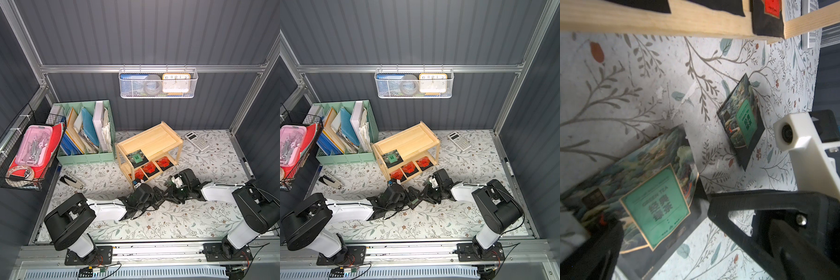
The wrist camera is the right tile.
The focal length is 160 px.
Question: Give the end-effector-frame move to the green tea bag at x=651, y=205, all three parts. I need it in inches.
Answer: left 1, then up 0, then forward 1

